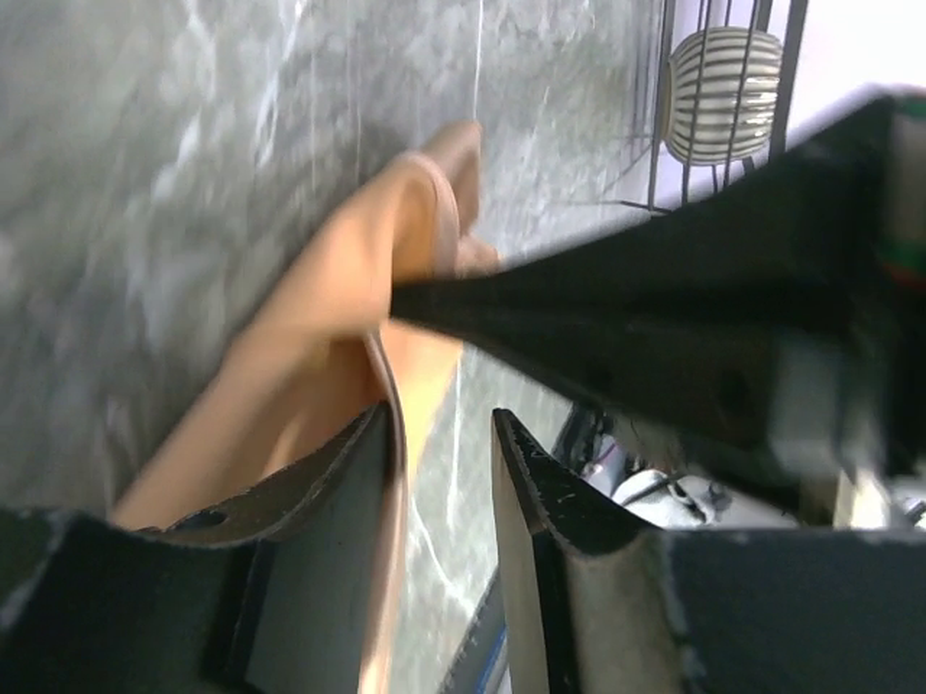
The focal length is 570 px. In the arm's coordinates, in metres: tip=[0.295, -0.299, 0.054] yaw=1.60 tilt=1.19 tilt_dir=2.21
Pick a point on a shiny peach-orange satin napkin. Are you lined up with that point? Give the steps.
Shiny peach-orange satin napkin: pixel (320, 354)
Where the gripper would land, going straight down: (438, 417)
Offset right in the image: about -0.016 m
Offset up in the image: about 0.018 m
Image right, in the arm's axes = (cos(yaw), sin(yaw)) = (cos(1.60), sin(1.60)) = (-0.029, 1.000)
Image up, in the arm's axes = (-sin(yaw), cos(yaw)) = (-1.000, -0.029)
Move = offset right * image right + offset up * image up = -0.016 * (-0.029, 1.000) + 0.018 * (-1.000, -0.029) = (-0.018, -0.017) m
Goal = tip + move = (0.295, -0.299) + (-0.018, -0.017) = (0.277, -0.316) m
Distance to move = sqrt((-0.018)^2 + (-0.017)^2) = 0.025 m
Lined up (within 0.02 m)? 0.025 >= 0.02, so no
